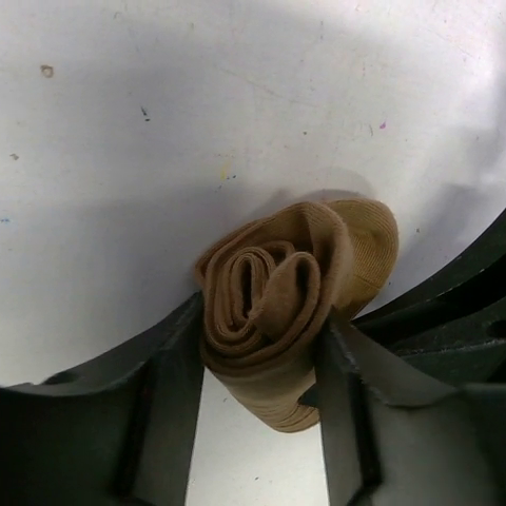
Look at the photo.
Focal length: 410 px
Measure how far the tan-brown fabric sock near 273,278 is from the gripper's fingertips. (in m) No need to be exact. ~0.03 m
